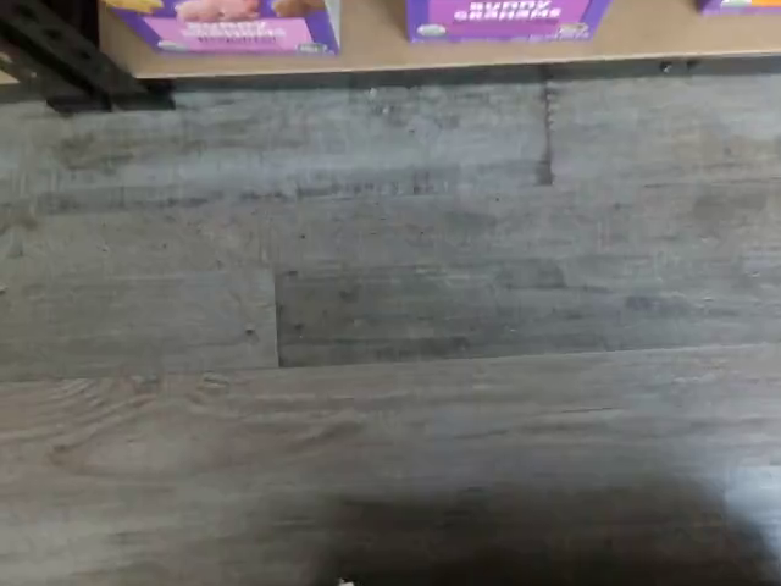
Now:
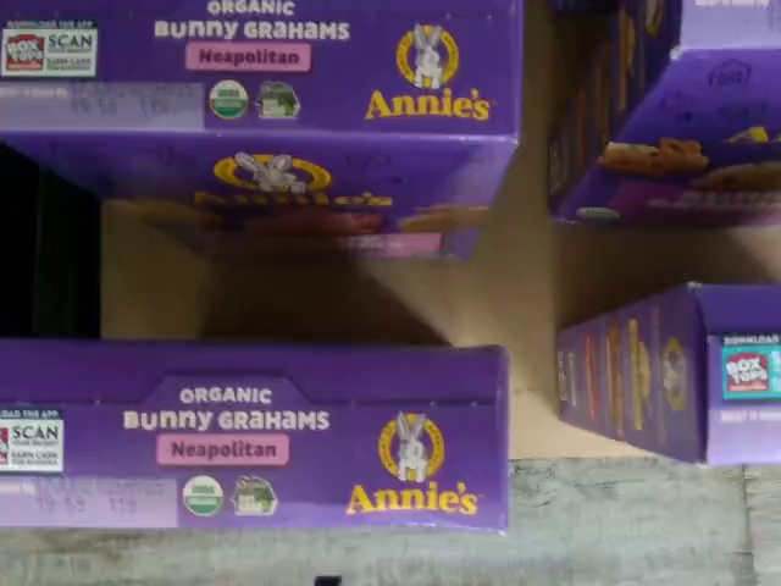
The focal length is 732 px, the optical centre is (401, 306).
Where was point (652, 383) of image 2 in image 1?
out of view
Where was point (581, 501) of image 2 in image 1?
[435, 129]
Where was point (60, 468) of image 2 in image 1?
out of view
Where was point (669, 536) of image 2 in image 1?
[494, 151]
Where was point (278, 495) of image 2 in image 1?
out of view
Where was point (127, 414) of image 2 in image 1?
out of view
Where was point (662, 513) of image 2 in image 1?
[490, 136]
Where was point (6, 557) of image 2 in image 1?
[34, 173]
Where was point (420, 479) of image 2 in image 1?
out of view
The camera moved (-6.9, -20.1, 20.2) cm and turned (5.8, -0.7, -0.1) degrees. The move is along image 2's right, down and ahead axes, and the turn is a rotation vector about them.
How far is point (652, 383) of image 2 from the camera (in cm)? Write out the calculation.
Match in image 1: out of view, so can't triangulate
Depth ≈ 21.6 cm
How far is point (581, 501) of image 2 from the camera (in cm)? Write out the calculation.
Match in image 1: (435, 129)
Lens distortion: small
Corrected for the turn = (435, 129) rotated by (-5.8, 0.7, 0.1) degrees = (443, 206)
Disparity in y = 206 - 501 = -295 px
Pixels from centre = 206 - 306 = -100 px
Depth = (focal length × move down - pixels from centre × move ahead) / disparity = (732 × (-20.1) - (-100) × 20.2) / (-295) = (-14713.2 - (-2020)) / (-295) = -12693.2 / (-295) = 43.0 cm
